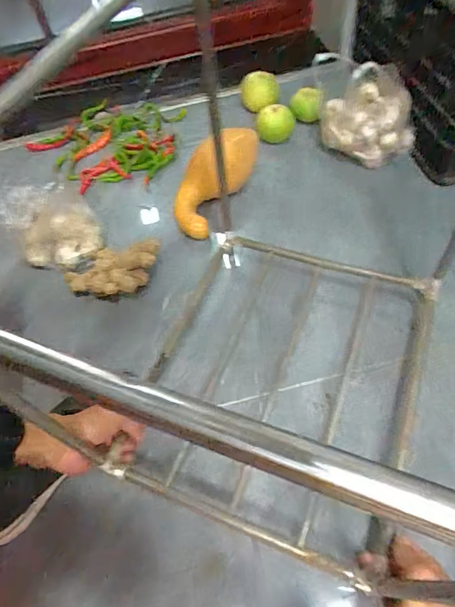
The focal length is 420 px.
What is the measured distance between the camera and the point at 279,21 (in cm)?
111.1

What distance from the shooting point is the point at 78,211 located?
0.779 m

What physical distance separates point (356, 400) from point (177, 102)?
88.2 centimetres

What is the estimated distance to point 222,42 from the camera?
3.966 feet

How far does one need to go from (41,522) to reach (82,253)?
44.7 cm

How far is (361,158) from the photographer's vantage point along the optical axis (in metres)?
0.855

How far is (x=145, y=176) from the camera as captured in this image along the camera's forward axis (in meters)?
0.947

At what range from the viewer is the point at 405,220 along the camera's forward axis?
832 millimetres

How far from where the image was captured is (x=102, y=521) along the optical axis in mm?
565

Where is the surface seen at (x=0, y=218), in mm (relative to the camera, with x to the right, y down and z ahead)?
(-409, -152, 750)

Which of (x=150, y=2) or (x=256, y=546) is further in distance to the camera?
(x=150, y=2)

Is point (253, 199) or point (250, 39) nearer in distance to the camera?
point (253, 199)

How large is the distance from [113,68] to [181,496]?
118.3cm

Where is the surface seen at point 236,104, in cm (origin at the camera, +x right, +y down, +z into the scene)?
(2.4, -50.1, 105.0)

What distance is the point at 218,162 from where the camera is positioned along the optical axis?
2.689ft

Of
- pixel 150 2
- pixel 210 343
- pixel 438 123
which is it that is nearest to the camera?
pixel 210 343

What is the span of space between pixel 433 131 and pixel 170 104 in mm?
643

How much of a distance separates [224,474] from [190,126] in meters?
0.883

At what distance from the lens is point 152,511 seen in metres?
0.561

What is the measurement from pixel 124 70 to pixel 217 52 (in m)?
0.280

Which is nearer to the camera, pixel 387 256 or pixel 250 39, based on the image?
pixel 387 256

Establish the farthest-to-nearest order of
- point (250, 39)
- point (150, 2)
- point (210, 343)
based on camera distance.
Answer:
point (250, 39), point (150, 2), point (210, 343)

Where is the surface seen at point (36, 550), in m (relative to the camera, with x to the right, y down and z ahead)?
(-0.253, 0.326, 0.551)
